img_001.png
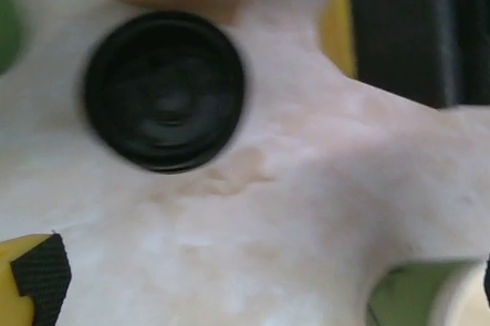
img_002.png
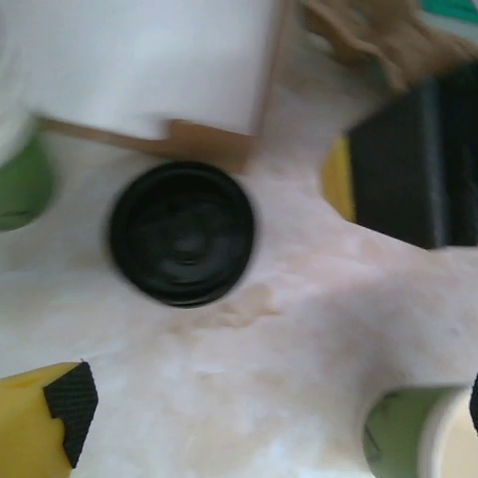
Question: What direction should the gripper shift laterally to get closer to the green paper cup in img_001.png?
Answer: Right

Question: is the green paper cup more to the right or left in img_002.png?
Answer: Right

